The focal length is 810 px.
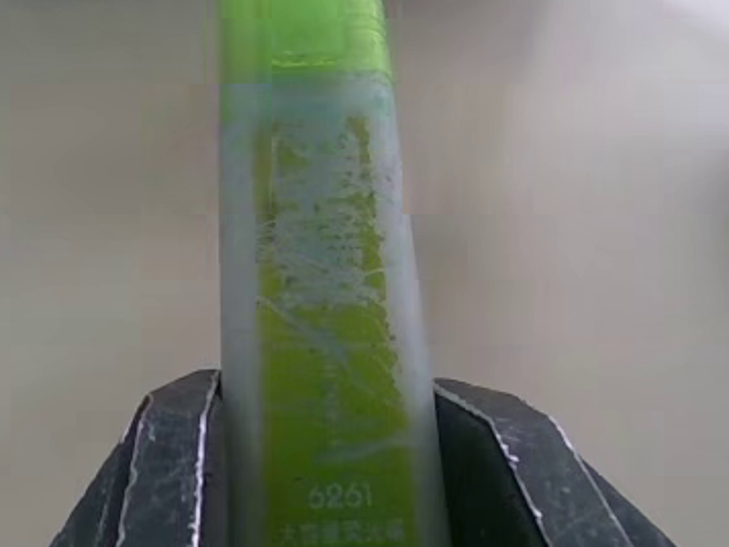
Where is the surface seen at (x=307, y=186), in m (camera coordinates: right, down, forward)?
(-0.007, -0.010, 0.096)

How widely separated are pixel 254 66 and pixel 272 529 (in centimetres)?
5.9

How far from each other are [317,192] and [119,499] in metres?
0.044

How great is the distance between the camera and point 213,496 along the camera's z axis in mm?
71

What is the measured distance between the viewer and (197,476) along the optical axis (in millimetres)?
69

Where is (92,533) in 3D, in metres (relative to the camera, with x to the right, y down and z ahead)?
(-0.022, 0.021, 0.062)

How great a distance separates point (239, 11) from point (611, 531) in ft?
0.265

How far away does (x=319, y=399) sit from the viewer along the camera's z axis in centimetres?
8.4

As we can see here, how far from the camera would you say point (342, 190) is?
0.316 feet

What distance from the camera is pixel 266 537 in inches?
3.07

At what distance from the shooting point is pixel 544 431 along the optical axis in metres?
0.078

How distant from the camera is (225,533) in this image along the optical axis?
0.075 metres

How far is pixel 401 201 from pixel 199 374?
0.032m

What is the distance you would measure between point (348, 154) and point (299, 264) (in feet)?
0.054

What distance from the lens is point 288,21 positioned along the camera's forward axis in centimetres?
10.9

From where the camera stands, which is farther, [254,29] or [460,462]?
[254,29]

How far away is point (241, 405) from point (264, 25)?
5.3 centimetres

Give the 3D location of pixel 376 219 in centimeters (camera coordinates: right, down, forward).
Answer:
(0.1, -0.6, 9.5)

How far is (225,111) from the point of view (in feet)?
0.344
